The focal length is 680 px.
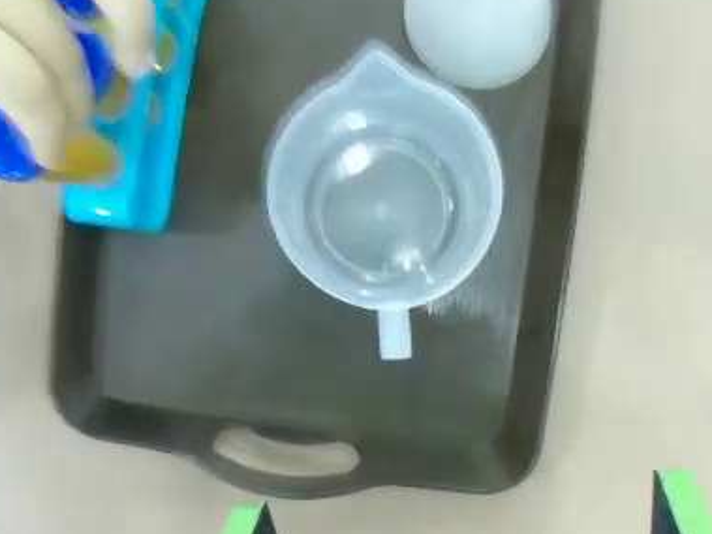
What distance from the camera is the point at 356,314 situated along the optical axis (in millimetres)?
390

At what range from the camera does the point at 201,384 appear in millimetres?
394

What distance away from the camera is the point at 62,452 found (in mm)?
401

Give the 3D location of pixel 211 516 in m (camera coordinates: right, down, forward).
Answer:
(-0.092, 0.153, 0.399)

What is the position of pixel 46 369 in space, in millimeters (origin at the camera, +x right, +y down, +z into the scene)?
(-197, 62, 400)

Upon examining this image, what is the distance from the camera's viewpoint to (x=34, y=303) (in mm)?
399

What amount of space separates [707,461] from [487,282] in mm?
191

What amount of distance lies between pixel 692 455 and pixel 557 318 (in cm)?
14.3

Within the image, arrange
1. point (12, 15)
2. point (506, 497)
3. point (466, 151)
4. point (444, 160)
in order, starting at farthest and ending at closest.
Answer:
point (506, 497) → point (444, 160) → point (466, 151) → point (12, 15)

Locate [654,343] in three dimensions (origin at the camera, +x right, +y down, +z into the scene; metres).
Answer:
(0.183, 0.045, 0.390)

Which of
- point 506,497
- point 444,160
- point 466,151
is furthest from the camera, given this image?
point 506,497

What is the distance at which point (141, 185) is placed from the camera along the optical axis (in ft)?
1.14

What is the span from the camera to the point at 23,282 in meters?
0.40

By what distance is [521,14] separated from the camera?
12.04 inches

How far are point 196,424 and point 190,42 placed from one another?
0.731 feet

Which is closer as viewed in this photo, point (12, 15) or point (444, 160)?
point (12, 15)

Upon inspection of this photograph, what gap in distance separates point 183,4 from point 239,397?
22.9cm

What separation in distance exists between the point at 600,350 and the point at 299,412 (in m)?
0.18

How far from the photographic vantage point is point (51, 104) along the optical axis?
0.699ft

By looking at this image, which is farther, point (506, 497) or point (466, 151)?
point (506, 497)

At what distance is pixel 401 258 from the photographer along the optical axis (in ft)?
1.27

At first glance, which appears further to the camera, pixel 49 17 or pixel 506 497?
pixel 506 497

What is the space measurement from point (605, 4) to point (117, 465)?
419mm
